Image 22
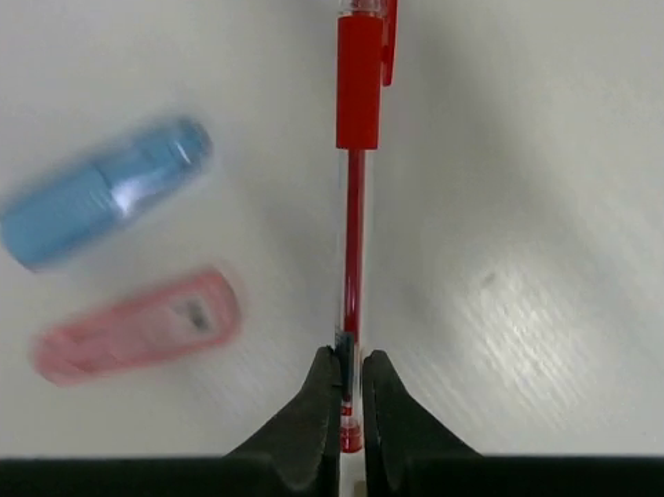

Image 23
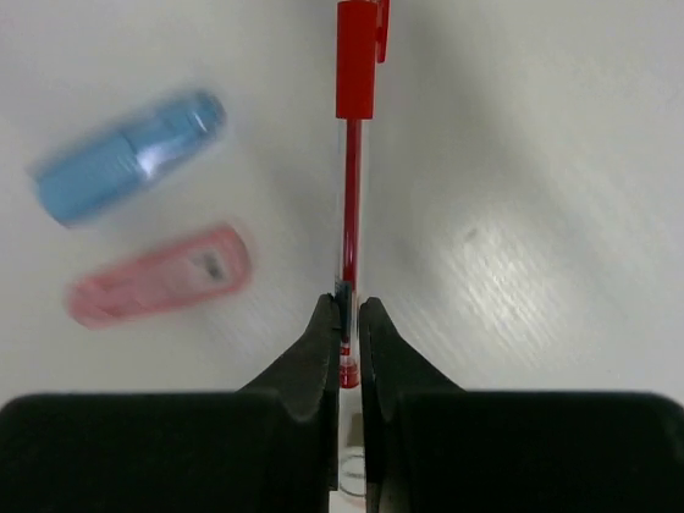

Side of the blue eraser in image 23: left.
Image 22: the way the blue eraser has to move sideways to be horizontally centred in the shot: right.
